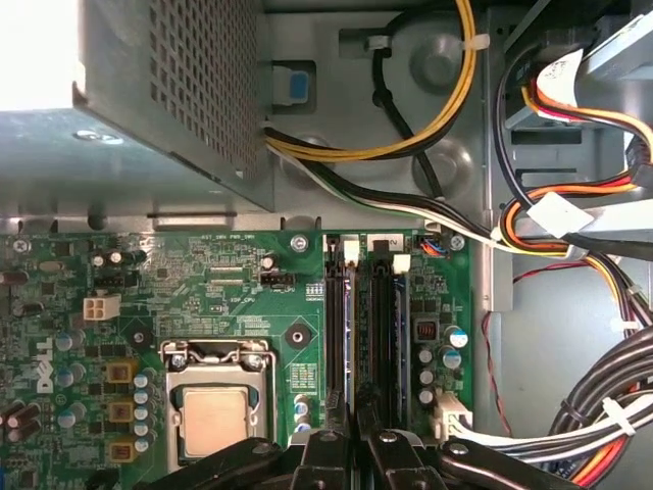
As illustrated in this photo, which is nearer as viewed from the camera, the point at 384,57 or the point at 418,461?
the point at 418,461

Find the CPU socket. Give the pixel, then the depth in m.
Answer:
[214,407], 0.183 m

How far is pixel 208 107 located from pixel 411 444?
101 millimetres

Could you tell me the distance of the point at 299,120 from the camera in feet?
0.650

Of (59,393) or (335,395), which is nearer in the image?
(335,395)

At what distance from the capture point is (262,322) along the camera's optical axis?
0.188 metres

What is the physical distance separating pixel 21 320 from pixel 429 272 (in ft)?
0.638

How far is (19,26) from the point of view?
4.6 cm

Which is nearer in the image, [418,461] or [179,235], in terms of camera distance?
[418,461]

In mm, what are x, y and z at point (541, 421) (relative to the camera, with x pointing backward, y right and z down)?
(-201, 109, 86)

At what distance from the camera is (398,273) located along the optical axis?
0.171 meters

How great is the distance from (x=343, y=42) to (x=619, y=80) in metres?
0.119

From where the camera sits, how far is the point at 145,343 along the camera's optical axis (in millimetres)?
189

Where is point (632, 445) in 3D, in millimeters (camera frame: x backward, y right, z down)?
(-208, 159, 101)

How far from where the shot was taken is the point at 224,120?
0.371 ft

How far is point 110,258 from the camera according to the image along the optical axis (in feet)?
0.616

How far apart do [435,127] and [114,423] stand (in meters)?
0.194

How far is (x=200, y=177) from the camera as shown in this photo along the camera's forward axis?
9.5 cm
